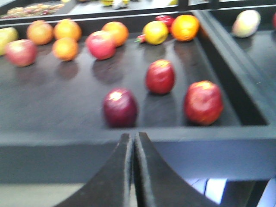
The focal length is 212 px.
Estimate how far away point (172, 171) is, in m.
0.081
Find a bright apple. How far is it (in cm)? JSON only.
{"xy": [203, 103], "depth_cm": 39.9}
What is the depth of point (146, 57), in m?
0.734
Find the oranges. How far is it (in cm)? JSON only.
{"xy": [67, 30], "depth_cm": 86.4}
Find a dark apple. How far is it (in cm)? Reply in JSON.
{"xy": [120, 108], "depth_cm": 40.6}
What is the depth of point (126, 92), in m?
0.425
